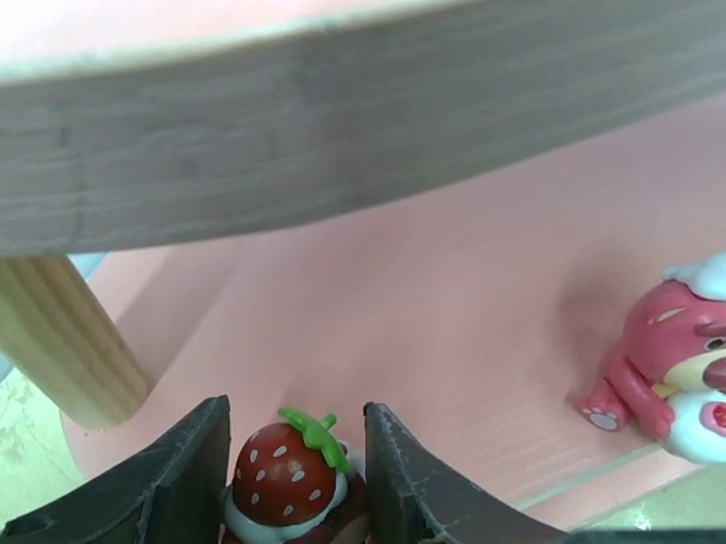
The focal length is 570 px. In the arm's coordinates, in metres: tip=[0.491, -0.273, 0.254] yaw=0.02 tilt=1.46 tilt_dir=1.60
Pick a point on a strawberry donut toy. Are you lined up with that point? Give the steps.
Strawberry donut toy: pixel (694, 338)
Going straight down, the gripper lands at: (315, 470)
Offset right in the image ≈ 0.104 m
Offset up in the image ≈ 0.014 m
Image right, in the arm's axes = (cos(yaw), sin(yaw)) = (cos(0.02), sin(0.02)) = (1.000, 0.020)
Image up, in the arm's axes = (-sin(yaw), cos(yaw)) = (-0.020, 1.000)
Move = offset right * image right + offset up * image up = 0.104 * (1.000, 0.020) + 0.014 * (-0.020, 1.000) = (0.104, 0.016) m
New position = tip + move = (0.491, -0.273) + (0.104, 0.016) = (0.595, -0.257) m
Length of the move = sqrt(0.104^2 + 0.016^2) = 0.105 m
Lined up (within 0.02 m)? 0.105 >= 0.02, so no
